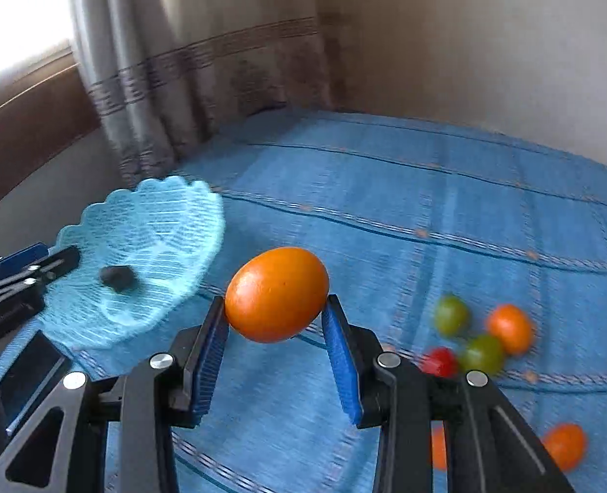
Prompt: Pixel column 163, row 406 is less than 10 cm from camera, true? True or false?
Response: True

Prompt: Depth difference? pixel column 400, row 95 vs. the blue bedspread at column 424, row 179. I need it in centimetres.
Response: Something like 63.8 cm.

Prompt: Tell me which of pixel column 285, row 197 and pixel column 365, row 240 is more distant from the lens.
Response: Pixel column 285, row 197 is further away.

